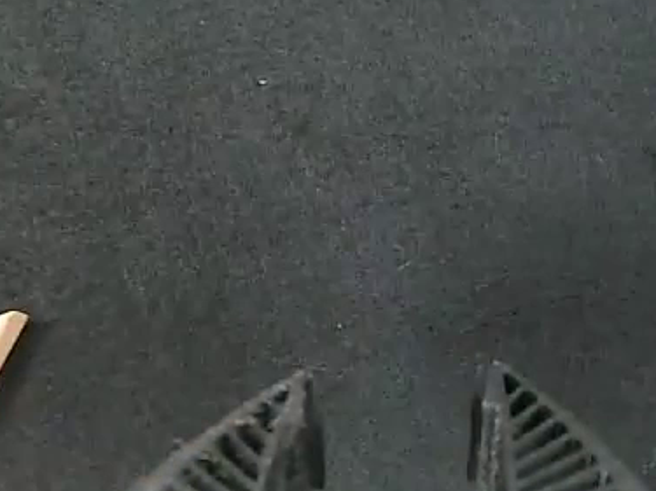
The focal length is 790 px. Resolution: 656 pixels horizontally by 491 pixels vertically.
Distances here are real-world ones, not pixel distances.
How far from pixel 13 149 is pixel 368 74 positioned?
0.300 feet

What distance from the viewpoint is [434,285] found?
0.190 m

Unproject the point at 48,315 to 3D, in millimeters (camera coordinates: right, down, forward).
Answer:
(-67, 17, 197)

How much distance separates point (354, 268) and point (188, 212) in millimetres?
44

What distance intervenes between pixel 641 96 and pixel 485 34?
42 mm

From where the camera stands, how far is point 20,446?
189 mm

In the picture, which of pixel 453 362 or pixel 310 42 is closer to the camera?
pixel 453 362

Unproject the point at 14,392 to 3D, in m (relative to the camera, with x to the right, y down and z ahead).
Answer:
(-0.074, 0.035, 0.192)

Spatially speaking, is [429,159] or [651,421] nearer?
[651,421]

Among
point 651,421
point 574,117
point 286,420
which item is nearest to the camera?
point 286,420

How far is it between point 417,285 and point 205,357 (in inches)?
2.10

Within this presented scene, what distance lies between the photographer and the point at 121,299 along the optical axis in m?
0.196

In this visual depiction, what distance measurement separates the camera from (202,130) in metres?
0.206

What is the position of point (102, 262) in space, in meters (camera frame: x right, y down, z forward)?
(-0.055, 0.004, 0.199)

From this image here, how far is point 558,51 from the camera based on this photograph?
7.98 inches

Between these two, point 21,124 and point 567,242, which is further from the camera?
point 21,124

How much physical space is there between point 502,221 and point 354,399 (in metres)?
0.057

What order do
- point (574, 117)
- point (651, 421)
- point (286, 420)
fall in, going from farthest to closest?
point (574, 117), point (651, 421), point (286, 420)

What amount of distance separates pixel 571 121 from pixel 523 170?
1.8 cm

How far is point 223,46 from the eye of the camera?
0.212m

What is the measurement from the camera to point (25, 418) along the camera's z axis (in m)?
0.190

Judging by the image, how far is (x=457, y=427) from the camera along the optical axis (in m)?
0.181

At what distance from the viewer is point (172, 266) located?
0.197 meters
